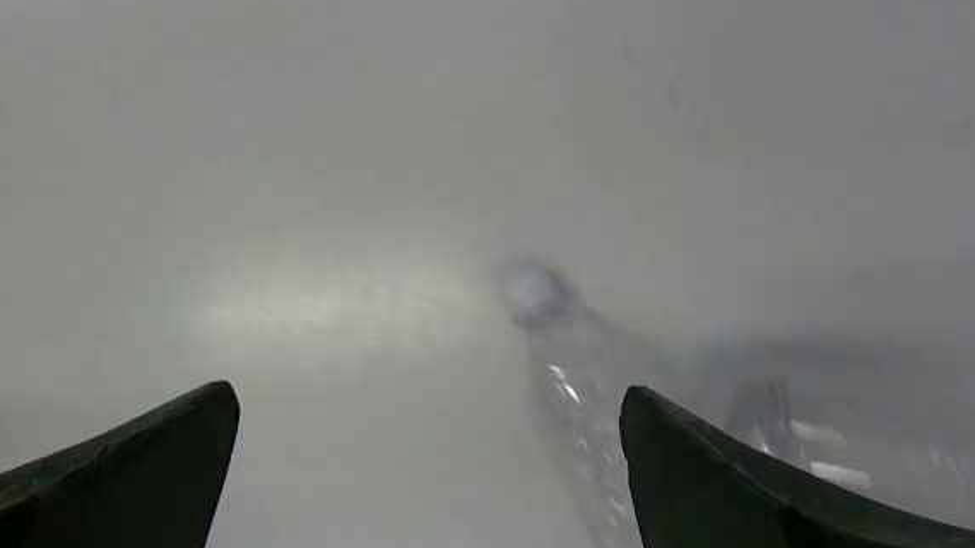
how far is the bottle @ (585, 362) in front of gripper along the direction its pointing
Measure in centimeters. 15.3 cm
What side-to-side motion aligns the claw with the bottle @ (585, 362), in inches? right by 3.3 in
